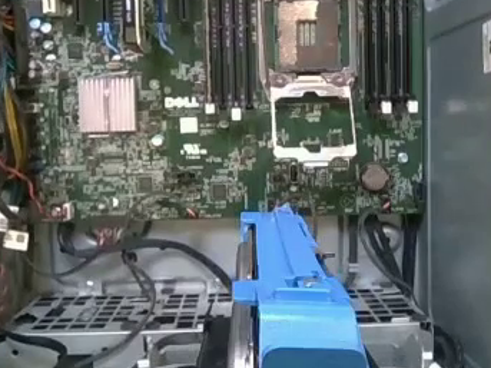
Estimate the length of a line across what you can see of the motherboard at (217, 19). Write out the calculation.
Actual size ≈ 31.5 cm
Opposite edges: (17, 23), (421, 15)
Size in pixels = √((421 - 17)² + (23 - 15)²) = 404 px
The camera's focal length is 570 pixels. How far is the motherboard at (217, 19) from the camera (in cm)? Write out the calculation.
Distance = focal length · actual size / size in pixels = 570 · 31.5 / 404 = 44.4 cm
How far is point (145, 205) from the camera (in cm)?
45.4
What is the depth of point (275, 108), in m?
0.447
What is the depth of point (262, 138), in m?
0.449
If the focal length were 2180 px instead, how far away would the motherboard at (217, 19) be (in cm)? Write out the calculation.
Distance = focal length · actual size / size in pixels = 2180 · 31.5 / 404 = 170.0 cm
